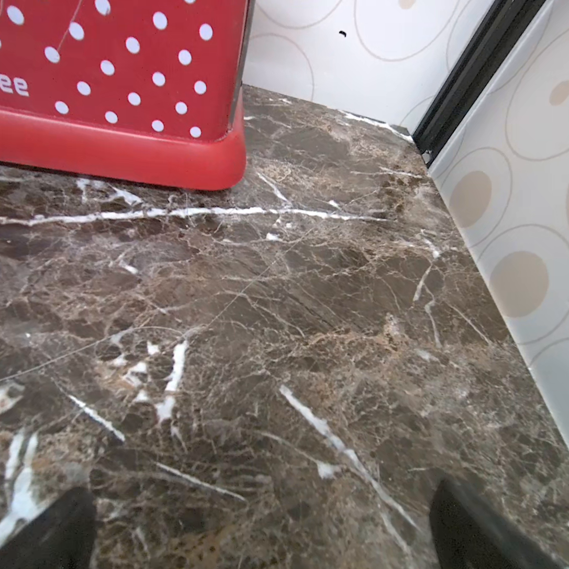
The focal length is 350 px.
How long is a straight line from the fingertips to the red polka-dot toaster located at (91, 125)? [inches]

7.7 in

